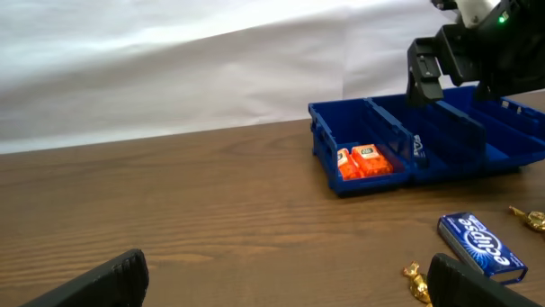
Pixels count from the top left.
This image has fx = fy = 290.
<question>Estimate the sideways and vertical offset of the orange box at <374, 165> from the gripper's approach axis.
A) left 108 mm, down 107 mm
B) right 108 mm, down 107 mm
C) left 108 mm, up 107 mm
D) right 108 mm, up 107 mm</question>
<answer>B</answer>
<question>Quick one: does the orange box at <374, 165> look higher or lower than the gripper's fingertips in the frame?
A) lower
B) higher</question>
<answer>B</answer>
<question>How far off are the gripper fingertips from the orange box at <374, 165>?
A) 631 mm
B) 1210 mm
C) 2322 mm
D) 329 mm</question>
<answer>D</answer>
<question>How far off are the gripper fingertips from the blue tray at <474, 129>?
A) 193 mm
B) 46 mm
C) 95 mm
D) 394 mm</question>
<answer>D</answer>
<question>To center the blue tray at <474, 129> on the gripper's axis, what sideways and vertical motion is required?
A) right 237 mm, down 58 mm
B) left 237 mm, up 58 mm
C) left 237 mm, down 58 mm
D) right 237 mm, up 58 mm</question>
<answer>A</answer>
